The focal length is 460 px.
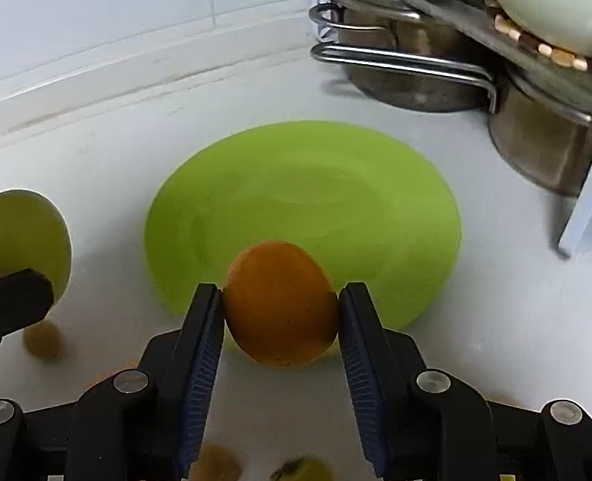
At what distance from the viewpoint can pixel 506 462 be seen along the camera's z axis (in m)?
0.071

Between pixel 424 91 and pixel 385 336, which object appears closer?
pixel 385 336

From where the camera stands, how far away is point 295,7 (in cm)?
50.7

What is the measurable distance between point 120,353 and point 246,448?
101 millimetres

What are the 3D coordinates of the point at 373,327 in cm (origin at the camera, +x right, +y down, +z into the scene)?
(1.8, 2.0, 10.1)

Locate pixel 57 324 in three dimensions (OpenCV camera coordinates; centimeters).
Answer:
(-16.3, 6.4, 28.3)

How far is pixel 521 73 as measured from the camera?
1.003 ft

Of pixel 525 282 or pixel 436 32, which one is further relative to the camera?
pixel 436 32

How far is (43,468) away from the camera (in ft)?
0.221

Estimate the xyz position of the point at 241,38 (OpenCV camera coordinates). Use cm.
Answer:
(-6.5, -23.7, 49.7)

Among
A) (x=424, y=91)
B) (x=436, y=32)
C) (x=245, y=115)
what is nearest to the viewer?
(x=436, y=32)

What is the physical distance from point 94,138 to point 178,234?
0.195 meters

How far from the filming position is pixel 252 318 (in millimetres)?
115

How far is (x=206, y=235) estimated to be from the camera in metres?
0.327

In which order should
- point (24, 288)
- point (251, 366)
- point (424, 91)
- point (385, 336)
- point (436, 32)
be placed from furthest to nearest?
1. point (424, 91)
2. point (436, 32)
3. point (251, 366)
4. point (24, 288)
5. point (385, 336)

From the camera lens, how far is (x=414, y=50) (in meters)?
0.371

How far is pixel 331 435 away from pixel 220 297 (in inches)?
5.89

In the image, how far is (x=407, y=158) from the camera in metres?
0.349

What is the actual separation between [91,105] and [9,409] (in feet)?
1.595

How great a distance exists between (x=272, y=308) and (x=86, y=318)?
22.3cm

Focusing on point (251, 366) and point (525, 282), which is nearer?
point (251, 366)

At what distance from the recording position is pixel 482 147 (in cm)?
38.6

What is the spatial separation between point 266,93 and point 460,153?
214 millimetres
